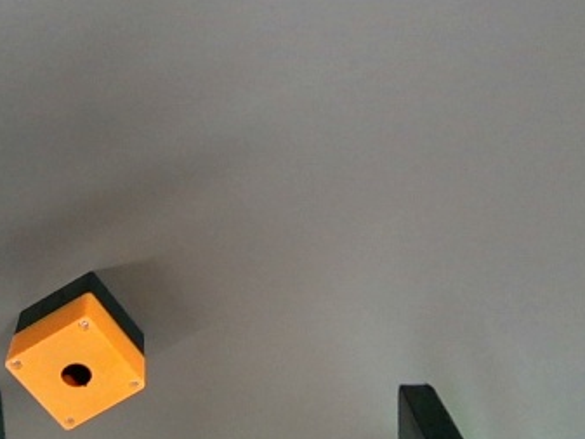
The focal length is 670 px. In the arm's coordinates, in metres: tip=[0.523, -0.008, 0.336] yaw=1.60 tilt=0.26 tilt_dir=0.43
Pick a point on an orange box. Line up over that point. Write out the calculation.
Orange box: pixel (77, 347)
Where the gripper would land: (174, 74)
Gap right in the image ≈ -0.078 m
Gap up in the image ≈ -0.182 m
Image right, in the arm's axes = (cos(yaw), sin(yaw)) = (cos(1.60), sin(1.60)) = (-0.029, 1.000)
Image up, in the arm's axes = (-sin(yaw), cos(yaw)) = (-1.000, -0.029)
Move = gap right × image right + gap up × image up = -0.078 × (-0.029, 1.000) + (-0.182) × (-1.000, -0.029) = (0.184, -0.073) m
New position = tip + move = (0.523, -0.008) + (0.184, -0.073) = (0.707, -0.081) m
Distance to move = √(0.184² + (-0.073)²) = 0.198 m
Lined up before the move (within 0.02 m)? 0.198 ≥ 0.02, so no
